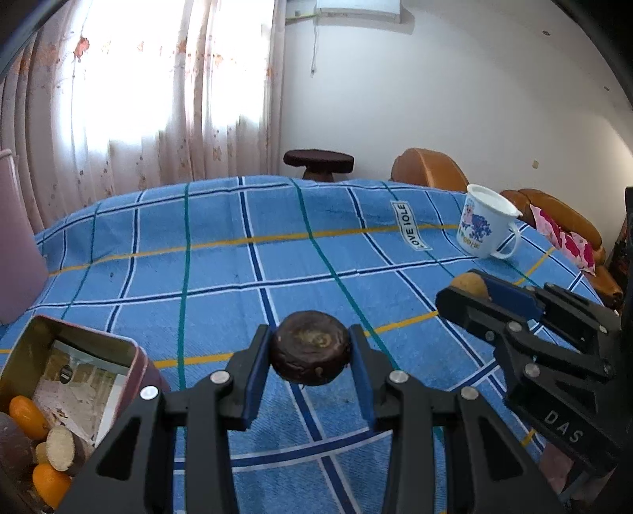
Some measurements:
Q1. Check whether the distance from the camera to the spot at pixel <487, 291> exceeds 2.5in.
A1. Yes

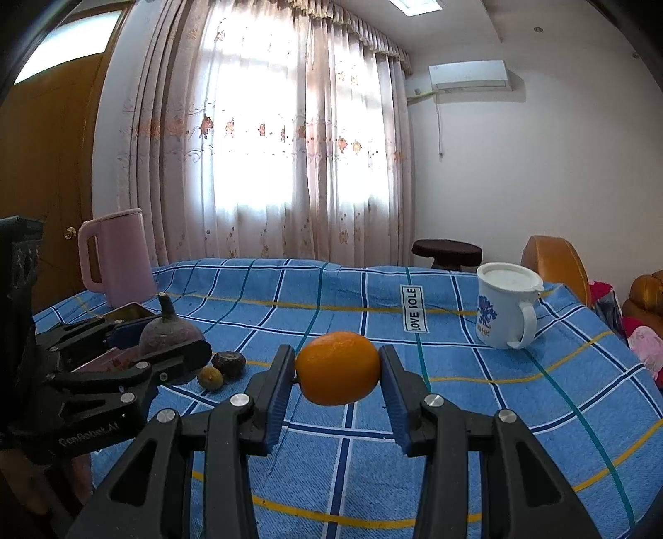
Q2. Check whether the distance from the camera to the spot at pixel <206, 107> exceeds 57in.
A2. No

